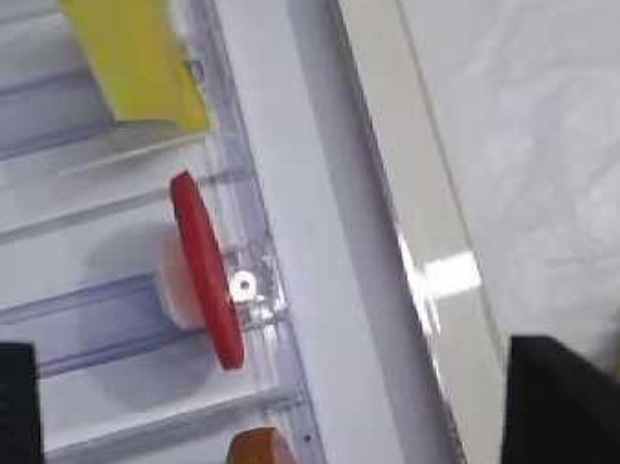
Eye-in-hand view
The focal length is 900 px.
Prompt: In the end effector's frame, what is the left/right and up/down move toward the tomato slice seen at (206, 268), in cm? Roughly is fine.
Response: left by 2, down by 9

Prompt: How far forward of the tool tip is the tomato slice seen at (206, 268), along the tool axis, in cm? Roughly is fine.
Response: 22

